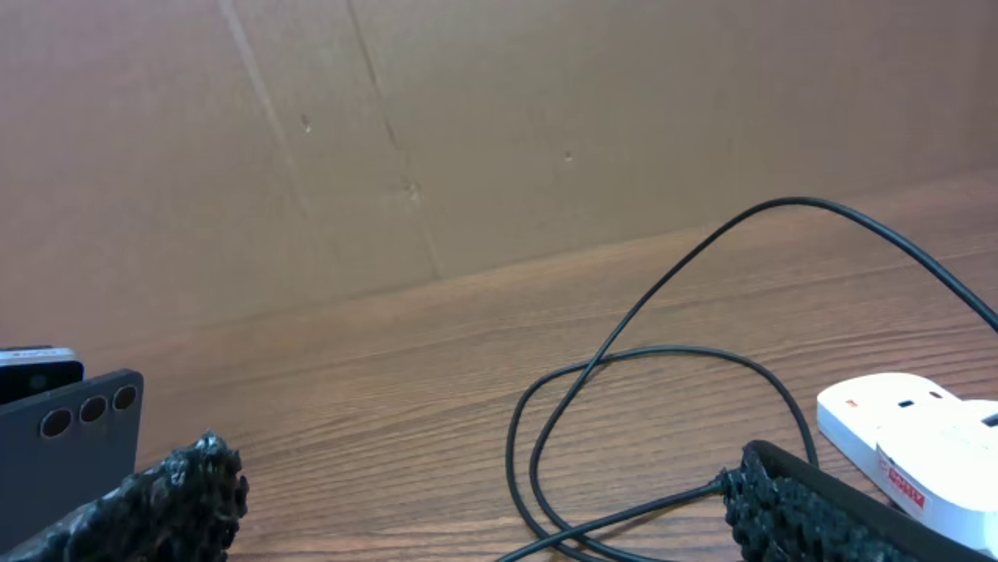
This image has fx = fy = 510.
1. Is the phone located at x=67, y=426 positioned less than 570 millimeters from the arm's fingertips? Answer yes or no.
Yes.
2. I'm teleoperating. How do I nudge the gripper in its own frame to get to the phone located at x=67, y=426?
207 millimeters to the left; 95 millimeters down; 117 millimeters forward.
